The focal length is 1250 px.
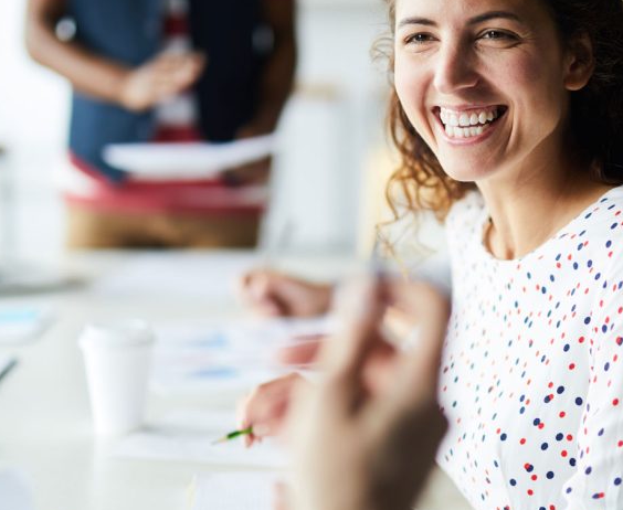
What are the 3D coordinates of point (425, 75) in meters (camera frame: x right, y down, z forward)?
(0.11, -0.17, 1.16)

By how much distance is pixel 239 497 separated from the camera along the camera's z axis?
3.76 feet

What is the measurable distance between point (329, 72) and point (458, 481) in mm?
4540

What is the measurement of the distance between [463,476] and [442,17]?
42cm

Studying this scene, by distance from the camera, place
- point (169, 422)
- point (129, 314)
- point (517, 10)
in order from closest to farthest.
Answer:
point (517, 10) < point (169, 422) < point (129, 314)

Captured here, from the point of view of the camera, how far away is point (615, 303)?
972mm

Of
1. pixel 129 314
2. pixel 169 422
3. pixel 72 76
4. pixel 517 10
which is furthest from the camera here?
pixel 72 76

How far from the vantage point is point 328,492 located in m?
0.49

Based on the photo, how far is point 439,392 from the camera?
0.51 metres

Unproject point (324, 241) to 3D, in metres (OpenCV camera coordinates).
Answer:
(0.06, -0.06, 5.79)

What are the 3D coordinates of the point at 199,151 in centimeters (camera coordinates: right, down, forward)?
(-21, -19, 231)

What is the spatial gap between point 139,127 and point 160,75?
0.20 metres

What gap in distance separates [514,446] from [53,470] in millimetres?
453

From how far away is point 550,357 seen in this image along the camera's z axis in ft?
3.42

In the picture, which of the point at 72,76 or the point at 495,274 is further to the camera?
the point at 72,76

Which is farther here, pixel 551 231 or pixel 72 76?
pixel 72 76

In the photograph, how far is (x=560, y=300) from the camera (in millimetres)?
1073

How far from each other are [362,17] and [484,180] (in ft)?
14.5

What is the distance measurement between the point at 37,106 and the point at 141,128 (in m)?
3.62

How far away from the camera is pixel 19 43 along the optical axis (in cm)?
583

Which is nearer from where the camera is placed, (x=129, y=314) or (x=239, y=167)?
(x=129, y=314)

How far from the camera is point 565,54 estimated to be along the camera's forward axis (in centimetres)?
114

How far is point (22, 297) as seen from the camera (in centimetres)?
194
